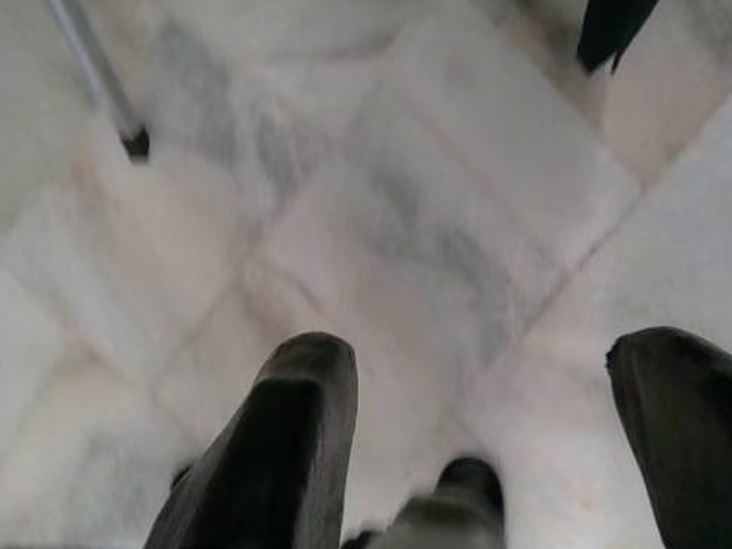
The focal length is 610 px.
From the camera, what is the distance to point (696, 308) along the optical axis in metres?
0.582

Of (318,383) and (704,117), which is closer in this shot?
(318,383)

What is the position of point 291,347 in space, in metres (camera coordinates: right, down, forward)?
(-0.011, 0.011, 0.087)

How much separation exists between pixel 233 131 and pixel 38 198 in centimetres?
25.4

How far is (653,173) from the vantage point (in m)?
0.601

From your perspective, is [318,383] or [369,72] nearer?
[318,383]

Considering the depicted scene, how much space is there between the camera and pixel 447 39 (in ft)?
2.146

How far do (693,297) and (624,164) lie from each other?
0.151m

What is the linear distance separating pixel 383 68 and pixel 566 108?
0.659 ft

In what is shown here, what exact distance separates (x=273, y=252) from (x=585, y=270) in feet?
1.086

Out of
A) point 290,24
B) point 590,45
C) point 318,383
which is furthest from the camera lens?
point 290,24

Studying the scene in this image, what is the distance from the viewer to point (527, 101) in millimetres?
631

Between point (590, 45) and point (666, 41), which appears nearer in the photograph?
point (590, 45)

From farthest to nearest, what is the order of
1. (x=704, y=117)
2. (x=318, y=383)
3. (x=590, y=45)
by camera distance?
(x=704, y=117) > (x=590, y=45) > (x=318, y=383)

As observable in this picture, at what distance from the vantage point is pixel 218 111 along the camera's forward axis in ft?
2.286

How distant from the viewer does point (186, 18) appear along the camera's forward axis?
71.7 cm

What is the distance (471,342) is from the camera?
61.8 centimetres

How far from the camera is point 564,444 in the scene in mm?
591

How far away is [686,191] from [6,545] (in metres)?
0.831

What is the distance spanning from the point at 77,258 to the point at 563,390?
0.561 m

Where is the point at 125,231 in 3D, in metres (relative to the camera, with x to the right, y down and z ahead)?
(-0.273, -0.048, 0.704)

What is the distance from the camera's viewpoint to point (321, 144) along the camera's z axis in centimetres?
66.9

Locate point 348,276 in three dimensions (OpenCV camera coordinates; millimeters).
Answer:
(-17, 3, 650)
